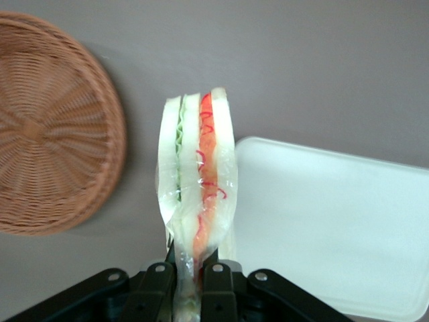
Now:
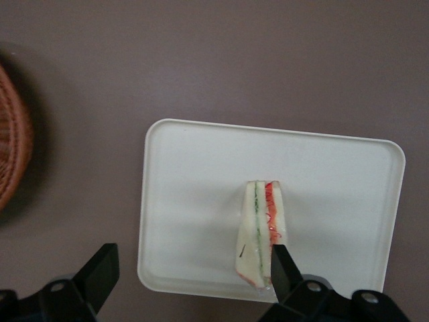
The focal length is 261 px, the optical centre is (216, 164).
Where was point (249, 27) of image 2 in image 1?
[343, 54]
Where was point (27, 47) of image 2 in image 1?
[121, 51]
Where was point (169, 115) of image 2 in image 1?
[253, 132]
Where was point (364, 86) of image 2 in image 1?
out of view
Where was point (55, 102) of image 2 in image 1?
[142, 109]
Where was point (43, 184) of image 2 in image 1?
[122, 186]
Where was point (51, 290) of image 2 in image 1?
on the gripper
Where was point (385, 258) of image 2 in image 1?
out of view
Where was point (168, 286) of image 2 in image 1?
hidden
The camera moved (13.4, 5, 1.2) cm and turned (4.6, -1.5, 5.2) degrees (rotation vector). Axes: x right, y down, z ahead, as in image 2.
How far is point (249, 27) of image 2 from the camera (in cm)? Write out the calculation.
Same point in image 1: (343, 54)
Lens distortion: small
With the camera's turn undone = (343, 54) rotated by (-4.6, 1.5, -5.2) degrees = (338, 66)
Shift in x = 338 - 249 = 89 px
Pixels from centre = 338 - 216 = 122 px
Depth = (focal length · move right - pixels from centre · move ahead) / shift = (261 · 13.4 - 122 · 1.2) / 89 = (3497.4 - 146.4) / 89 = 3351 / 89 = 37.7 cm
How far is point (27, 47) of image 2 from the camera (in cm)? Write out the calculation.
Same point in image 1: (121, 51)
Lens distortion: small
With the camera's turn undone = (121, 51) rotated by (-4.6, 1.5, -5.2) degrees = (123, 84)
Shift in x = 123 - 27 = 96 px
Pixels from centre = 123 - 216 = -93 px
Depth = (focal length · move right - pixels from centre · move ahead) / shift = (261 · 13.4 - (-93) · 1.2) / 96 = (3497.4 - (-111.6)) / 96 = 3609 / 96 = 37.6 cm
